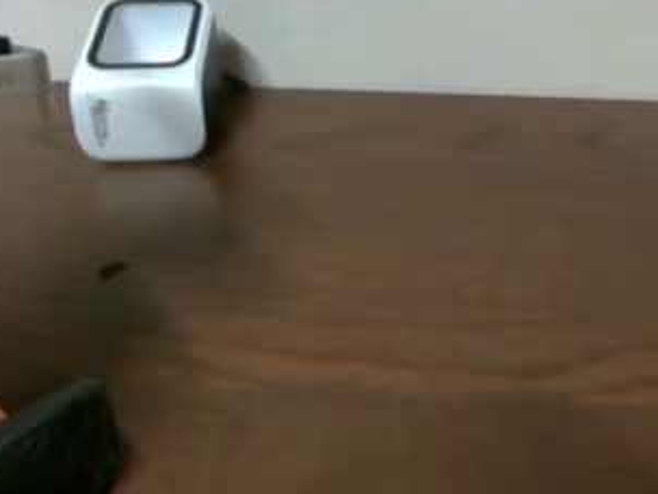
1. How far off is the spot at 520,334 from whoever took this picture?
~13.7 in.
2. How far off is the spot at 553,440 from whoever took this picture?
~11.6 in.
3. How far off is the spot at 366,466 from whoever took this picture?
~11.7 in.
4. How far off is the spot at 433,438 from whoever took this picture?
~11.9 in.
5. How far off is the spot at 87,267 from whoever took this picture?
~16.8 in.
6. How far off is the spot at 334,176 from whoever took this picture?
~19.4 in.
